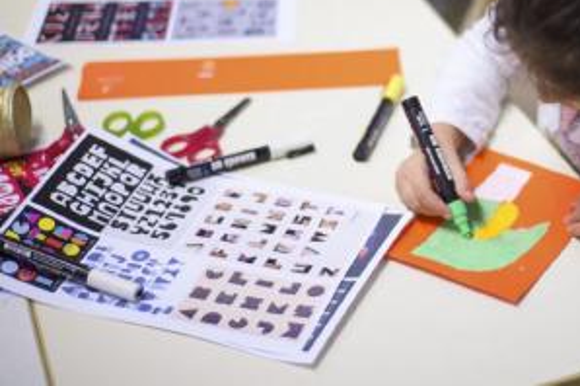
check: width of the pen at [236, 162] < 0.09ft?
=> yes
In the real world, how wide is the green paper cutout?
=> 0.2ft
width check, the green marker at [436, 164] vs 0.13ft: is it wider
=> no
